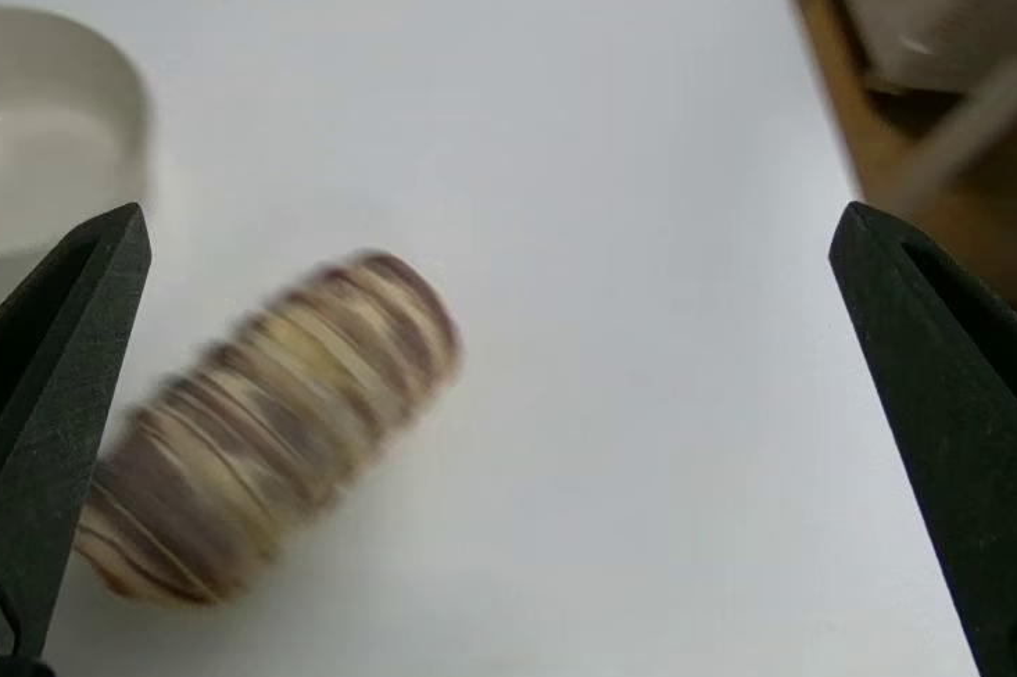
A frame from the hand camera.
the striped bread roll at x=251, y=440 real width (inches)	2.6
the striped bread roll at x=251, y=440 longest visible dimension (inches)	5.8
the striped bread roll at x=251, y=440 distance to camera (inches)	11.4
